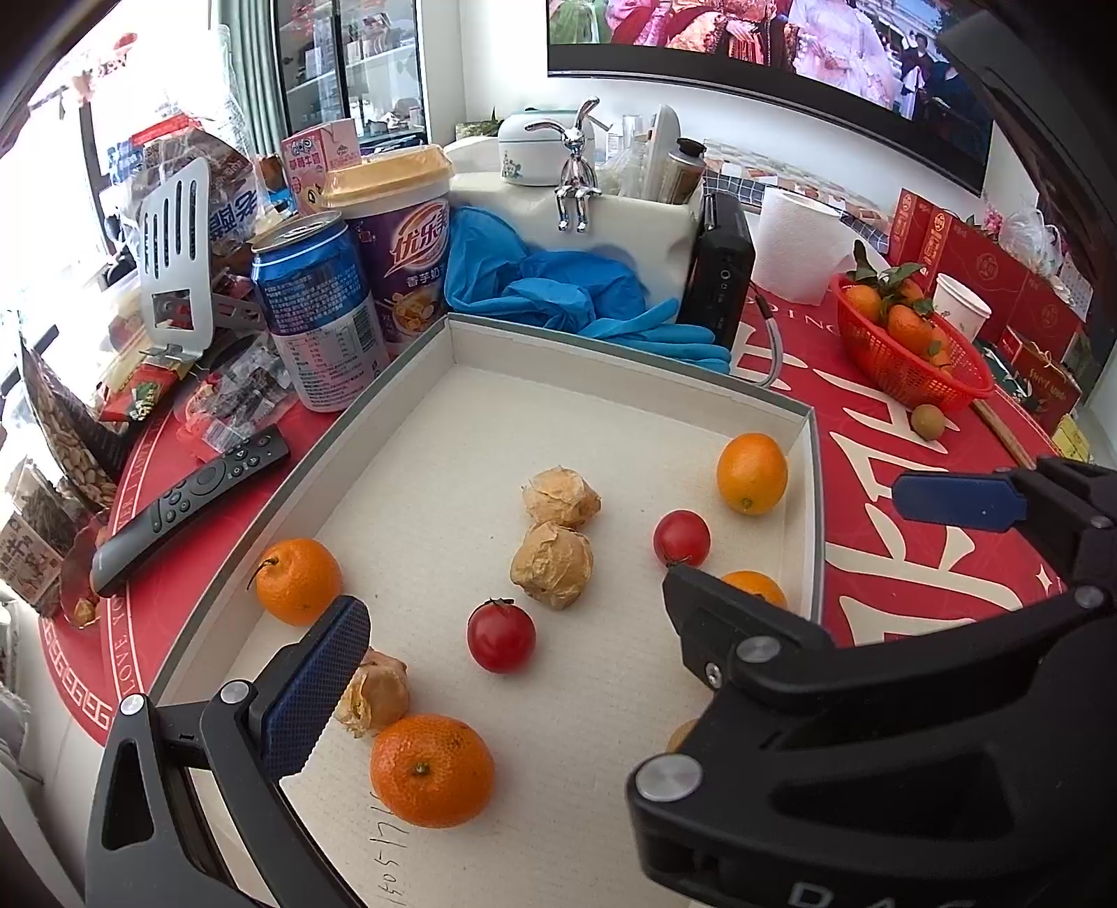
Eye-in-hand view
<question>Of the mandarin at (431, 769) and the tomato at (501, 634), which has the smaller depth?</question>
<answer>The nearer one is the mandarin.</answer>
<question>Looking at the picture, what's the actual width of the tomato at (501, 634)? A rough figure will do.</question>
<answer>Maybe 2 cm.</answer>
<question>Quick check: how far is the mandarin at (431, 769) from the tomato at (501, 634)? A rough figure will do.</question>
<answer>That's roughly 5 cm.</answer>
